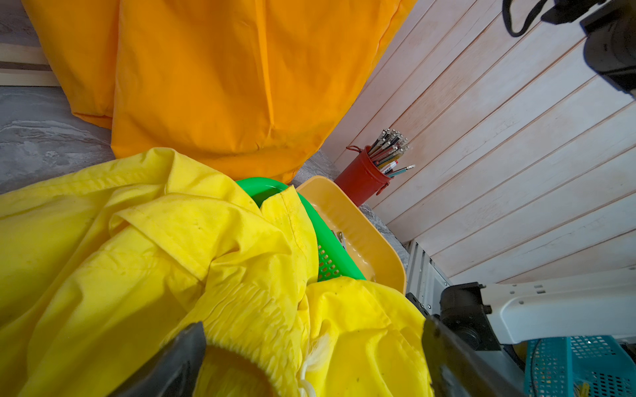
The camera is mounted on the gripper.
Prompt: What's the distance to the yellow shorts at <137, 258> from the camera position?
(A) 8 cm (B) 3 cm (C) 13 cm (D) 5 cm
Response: (C)

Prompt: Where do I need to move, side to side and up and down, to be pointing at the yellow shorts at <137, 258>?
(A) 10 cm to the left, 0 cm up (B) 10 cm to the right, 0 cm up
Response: (A)

